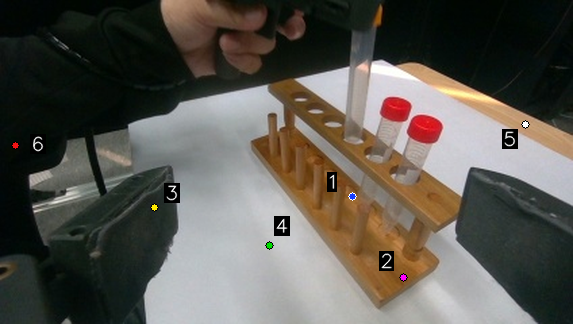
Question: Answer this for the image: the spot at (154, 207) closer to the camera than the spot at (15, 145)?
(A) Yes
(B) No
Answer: A

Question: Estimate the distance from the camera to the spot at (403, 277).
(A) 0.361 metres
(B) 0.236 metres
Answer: B

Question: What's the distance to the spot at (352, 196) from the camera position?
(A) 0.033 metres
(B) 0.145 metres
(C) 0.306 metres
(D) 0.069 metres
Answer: C

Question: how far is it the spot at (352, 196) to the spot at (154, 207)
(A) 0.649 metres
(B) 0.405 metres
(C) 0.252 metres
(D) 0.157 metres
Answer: C

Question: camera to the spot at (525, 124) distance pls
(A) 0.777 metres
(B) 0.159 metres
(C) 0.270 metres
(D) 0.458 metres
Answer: D

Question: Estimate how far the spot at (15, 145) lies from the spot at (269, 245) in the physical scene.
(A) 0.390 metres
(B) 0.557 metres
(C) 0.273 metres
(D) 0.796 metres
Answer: C

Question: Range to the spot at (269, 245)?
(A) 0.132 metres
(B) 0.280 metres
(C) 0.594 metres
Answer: B

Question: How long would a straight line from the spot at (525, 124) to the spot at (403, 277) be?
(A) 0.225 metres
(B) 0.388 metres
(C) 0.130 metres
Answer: B

